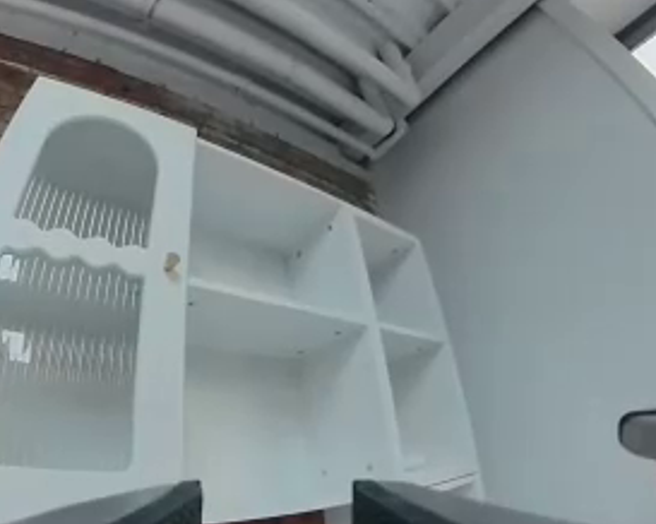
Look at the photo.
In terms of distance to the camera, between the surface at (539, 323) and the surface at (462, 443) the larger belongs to the surface at (539, 323).
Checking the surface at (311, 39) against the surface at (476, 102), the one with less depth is the surface at (311, 39).
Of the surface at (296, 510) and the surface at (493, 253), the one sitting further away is the surface at (493, 253).
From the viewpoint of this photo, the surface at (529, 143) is 124 cm away.
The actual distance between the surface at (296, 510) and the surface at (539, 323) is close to 96 cm.
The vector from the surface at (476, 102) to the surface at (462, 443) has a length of 132 cm.
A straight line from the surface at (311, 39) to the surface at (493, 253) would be 94 cm long.
